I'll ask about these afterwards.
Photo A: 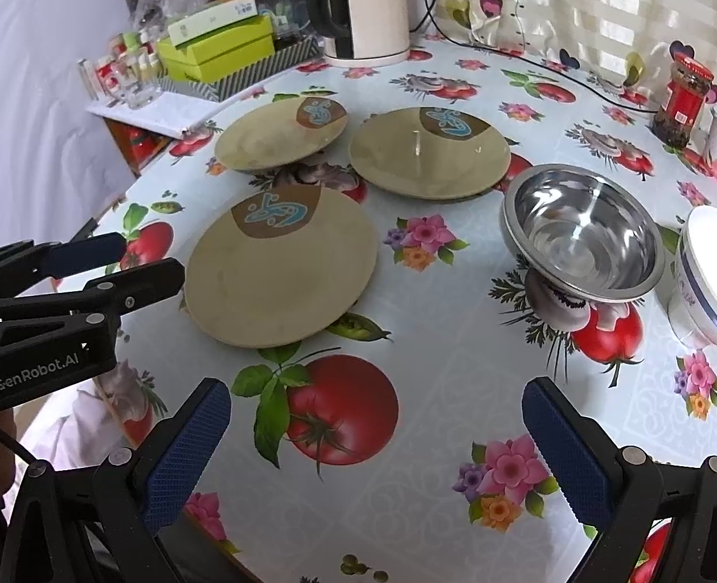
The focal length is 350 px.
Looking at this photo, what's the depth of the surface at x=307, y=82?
I'd estimate 44.8 centimeters.
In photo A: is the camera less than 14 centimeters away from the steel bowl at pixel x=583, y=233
No.
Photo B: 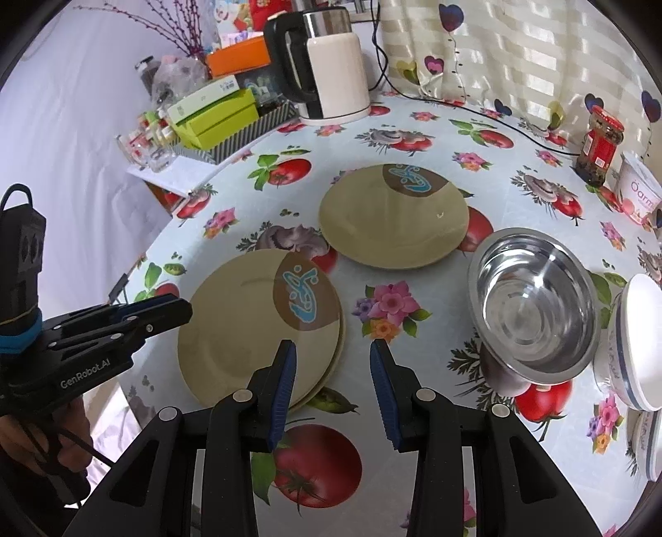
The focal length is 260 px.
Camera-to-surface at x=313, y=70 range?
31.4 centimeters from the camera.
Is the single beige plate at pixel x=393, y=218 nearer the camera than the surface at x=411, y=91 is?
Yes.
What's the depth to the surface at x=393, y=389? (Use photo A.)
Close to 19.7 centimeters.
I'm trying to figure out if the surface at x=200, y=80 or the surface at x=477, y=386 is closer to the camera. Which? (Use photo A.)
Looks like the surface at x=477, y=386.
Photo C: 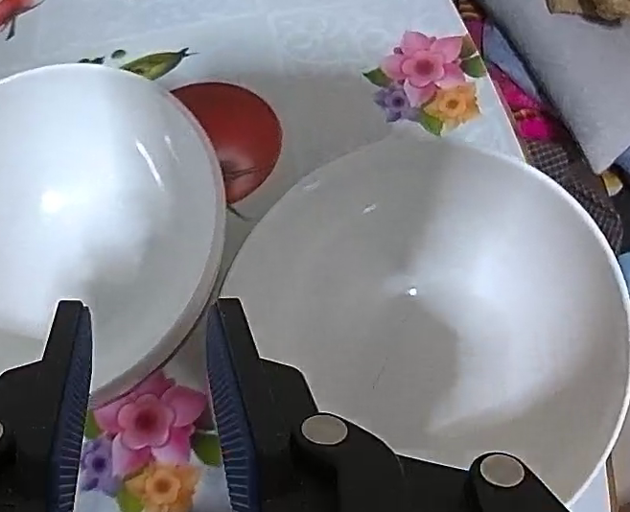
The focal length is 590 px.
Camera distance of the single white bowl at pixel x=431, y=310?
Somewhere near 18.5 centimeters.
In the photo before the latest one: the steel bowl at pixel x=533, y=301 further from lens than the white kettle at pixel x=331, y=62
No.
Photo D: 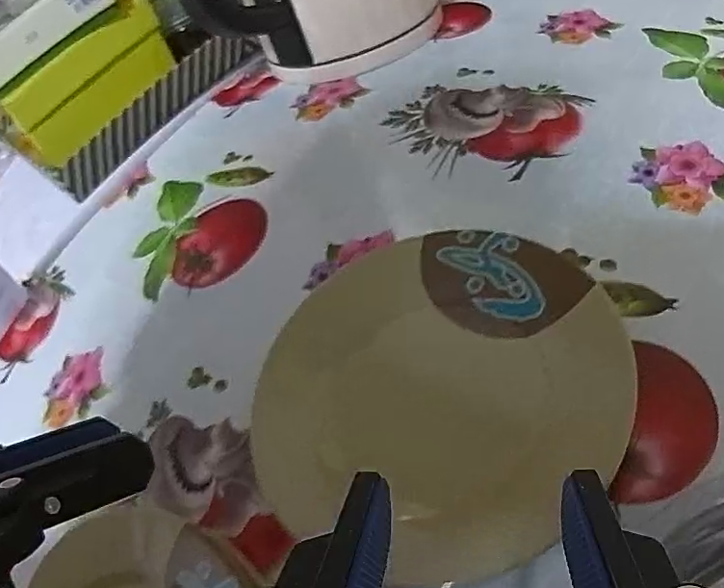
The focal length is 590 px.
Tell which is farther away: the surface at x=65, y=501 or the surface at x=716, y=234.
The surface at x=716, y=234 is the more distant one.
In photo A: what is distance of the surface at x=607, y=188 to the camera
Estimated at 21.8 centimeters.
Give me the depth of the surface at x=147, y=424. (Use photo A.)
That's 19.7 centimeters.
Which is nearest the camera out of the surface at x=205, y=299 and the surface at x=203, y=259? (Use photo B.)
The surface at x=205, y=299 is the nearer one.
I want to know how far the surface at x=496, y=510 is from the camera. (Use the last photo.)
Looks like 18.5 centimeters.
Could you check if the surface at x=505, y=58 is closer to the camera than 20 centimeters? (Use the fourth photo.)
No.
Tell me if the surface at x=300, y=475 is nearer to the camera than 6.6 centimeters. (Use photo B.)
No.
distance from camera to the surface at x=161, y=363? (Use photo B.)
Approximately 21.3 centimeters.
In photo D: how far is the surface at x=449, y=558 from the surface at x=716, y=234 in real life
It comes to 18.1 centimeters.
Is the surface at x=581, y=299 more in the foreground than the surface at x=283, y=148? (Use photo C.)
Yes.
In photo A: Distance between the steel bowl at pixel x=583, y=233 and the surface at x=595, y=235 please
Best guess: 1.1 centimeters.
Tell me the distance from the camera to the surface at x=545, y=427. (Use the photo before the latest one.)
15.6 centimeters.
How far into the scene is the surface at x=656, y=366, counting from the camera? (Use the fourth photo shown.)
Looks like 20.5 centimeters.
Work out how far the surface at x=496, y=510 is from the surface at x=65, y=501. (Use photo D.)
It comes to 13.7 centimeters.
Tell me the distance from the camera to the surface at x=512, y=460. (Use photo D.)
Close to 19.6 centimeters.
